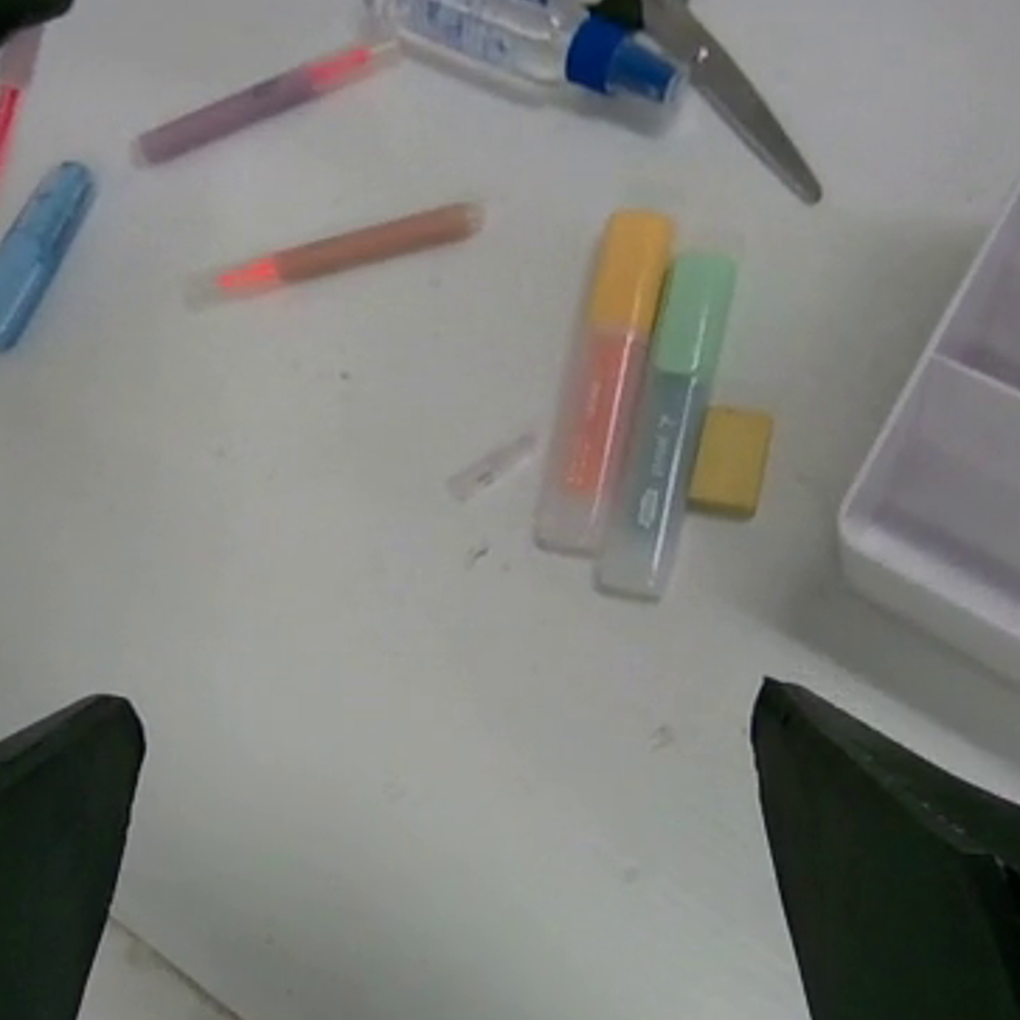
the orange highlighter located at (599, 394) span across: 2.4 centimeters
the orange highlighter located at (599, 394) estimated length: 11.9 centimeters
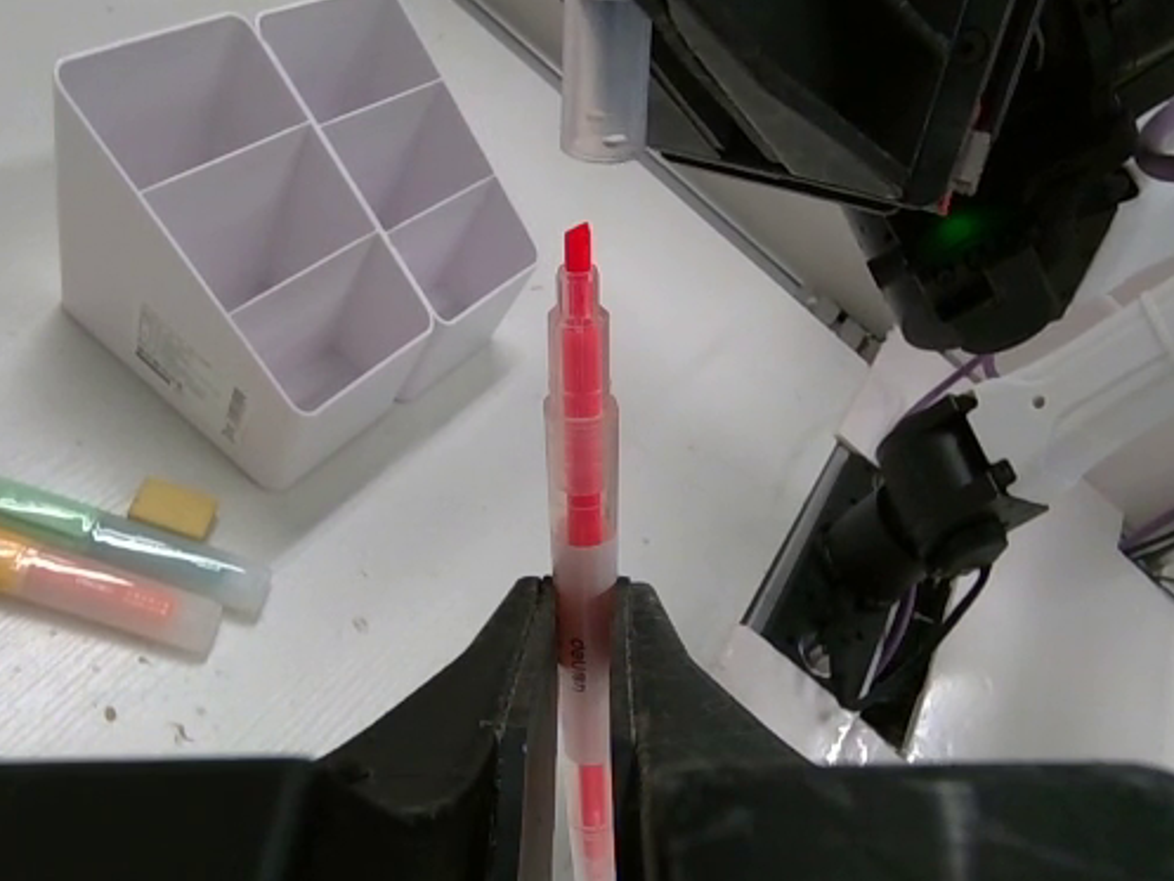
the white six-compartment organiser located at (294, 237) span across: 21.5 centimeters
